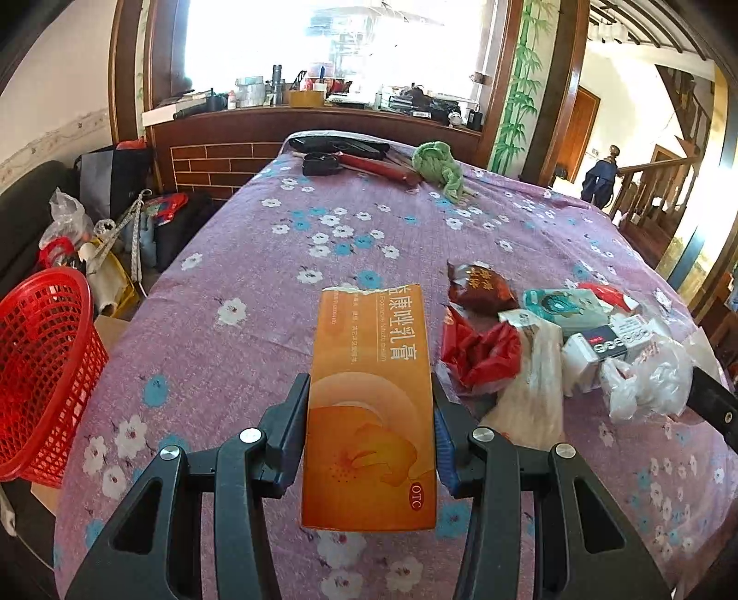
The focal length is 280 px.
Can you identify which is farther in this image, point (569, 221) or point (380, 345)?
point (569, 221)

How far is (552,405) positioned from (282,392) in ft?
0.525

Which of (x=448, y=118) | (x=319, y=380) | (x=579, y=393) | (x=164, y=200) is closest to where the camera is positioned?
(x=319, y=380)

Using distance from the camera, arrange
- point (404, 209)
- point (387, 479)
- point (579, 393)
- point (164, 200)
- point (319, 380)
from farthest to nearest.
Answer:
point (164, 200) → point (404, 209) → point (579, 393) → point (319, 380) → point (387, 479)

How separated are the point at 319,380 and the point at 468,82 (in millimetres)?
1057

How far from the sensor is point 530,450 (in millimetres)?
69

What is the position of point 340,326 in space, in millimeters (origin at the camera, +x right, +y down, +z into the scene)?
(-11, 8, 116)

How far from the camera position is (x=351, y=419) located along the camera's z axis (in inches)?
3.66

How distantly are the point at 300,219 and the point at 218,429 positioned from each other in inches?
9.47

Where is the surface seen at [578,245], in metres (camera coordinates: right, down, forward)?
(0.377, -0.111, 0.397)

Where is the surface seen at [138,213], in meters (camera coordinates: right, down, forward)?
(-0.762, -0.310, 0.675)

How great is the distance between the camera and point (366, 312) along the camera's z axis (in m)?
0.118

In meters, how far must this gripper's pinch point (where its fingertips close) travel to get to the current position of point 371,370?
0.030

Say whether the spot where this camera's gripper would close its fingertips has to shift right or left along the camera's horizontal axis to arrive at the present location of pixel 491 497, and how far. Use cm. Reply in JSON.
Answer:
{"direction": "right", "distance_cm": 3.0}

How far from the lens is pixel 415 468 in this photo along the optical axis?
0.081m

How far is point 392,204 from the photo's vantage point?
364 mm

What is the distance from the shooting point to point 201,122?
0.671 m

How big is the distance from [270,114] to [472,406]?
2.863ft

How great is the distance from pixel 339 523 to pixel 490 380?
0.103 m

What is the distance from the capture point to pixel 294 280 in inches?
8.91

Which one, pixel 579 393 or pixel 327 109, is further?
pixel 327 109

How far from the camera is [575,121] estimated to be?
2930mm

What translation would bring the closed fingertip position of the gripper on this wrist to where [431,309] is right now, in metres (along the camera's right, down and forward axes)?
(0.051, -0.033, 0.094)

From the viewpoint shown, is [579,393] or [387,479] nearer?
[387,479]

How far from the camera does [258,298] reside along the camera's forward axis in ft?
0.673

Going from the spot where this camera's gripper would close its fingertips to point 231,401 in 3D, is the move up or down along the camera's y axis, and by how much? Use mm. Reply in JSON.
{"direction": "down", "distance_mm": 20}

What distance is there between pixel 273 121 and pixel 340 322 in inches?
32.60
